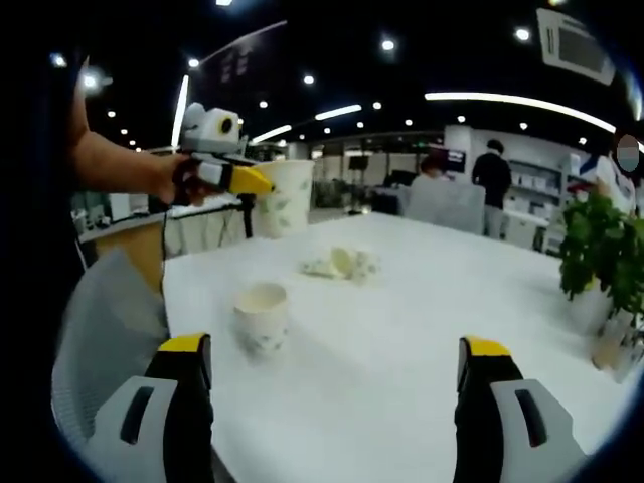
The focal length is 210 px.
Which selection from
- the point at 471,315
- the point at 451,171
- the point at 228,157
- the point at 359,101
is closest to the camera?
the point at 228,157

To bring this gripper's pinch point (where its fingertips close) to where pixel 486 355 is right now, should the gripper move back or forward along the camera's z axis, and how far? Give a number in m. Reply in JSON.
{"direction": "back", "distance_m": 0.057}

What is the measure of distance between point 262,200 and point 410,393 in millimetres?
286

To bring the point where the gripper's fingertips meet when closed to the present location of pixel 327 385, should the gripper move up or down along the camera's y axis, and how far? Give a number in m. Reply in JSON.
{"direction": "down", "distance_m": 0.120}

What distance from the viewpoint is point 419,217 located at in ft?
3.855

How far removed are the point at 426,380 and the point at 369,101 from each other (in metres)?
4.876

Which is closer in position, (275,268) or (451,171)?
(275,268)

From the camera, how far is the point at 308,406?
0.191m

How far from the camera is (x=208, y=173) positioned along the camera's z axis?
20.2 centimetres

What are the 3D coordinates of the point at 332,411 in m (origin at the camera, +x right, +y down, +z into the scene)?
(0.001, 0.187, 0.186)

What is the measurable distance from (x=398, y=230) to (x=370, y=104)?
168.87 inches

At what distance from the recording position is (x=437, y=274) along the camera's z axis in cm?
51.8

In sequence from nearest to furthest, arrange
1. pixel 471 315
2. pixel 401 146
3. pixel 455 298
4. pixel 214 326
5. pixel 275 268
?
pixel 214 326 → pixel 471 315 → pixel 455 298 → pixel 275 268 → pixel 401 146

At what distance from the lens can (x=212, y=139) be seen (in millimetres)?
225

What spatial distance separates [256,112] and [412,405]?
5.446 meters

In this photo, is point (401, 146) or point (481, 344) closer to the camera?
point (481, 344)

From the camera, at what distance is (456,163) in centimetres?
255.4

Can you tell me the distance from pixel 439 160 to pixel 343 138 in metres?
3.390

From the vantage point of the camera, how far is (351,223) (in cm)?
104.3

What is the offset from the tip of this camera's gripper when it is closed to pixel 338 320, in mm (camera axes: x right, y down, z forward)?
(0, 76, 225)

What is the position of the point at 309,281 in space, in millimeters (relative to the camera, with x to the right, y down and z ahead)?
(-52, 85, 486)

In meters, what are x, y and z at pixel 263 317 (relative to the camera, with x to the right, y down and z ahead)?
(-0.077, 0.082, 0.219)

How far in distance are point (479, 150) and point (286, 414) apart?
5.527 meters

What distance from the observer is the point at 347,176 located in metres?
5.585

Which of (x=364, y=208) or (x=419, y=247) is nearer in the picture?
(x=419, y=247)

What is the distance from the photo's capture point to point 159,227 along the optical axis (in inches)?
57.62

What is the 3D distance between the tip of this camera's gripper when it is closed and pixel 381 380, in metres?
0.163
